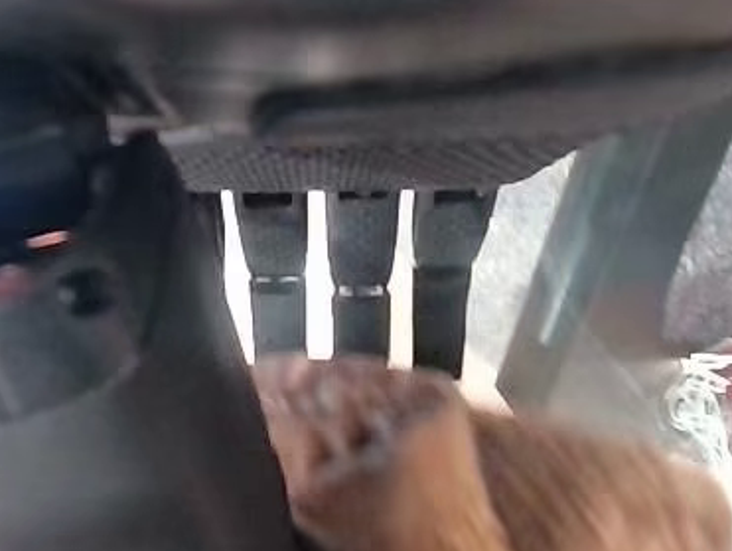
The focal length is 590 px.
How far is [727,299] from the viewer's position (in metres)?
0.619

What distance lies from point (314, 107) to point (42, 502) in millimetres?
51

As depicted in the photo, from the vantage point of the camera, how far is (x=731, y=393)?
0.626 m

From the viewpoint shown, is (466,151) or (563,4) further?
(466,151)

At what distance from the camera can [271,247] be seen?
0.514 feet

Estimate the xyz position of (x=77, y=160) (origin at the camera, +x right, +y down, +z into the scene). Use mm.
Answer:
(-27, -11, 56)

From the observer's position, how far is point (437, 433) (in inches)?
4.16

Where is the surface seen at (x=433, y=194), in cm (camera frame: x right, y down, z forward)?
(1.3, -1.6, 12.4)

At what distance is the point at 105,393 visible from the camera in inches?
2.26

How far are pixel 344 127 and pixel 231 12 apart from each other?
16mm

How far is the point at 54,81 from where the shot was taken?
55mm

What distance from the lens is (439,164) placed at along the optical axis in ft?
0.298

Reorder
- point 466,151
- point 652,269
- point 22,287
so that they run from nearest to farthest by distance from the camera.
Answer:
point 22,287 < point 466,151 < point 652,269

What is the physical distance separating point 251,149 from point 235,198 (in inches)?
1.92

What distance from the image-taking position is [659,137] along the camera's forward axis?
29.4cm

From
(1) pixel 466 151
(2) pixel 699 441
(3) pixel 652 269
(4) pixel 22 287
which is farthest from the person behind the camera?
(2) pixel 699 441

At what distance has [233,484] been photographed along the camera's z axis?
7.8 centimetres

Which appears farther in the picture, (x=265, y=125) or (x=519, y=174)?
(x=519, y=174)

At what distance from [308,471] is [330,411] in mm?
13

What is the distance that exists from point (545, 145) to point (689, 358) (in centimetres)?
65.5

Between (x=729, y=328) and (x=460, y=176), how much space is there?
0.630m

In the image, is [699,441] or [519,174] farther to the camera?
[699,441]

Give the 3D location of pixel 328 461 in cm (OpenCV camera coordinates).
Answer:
(-0.7, 3.4, 10.6)
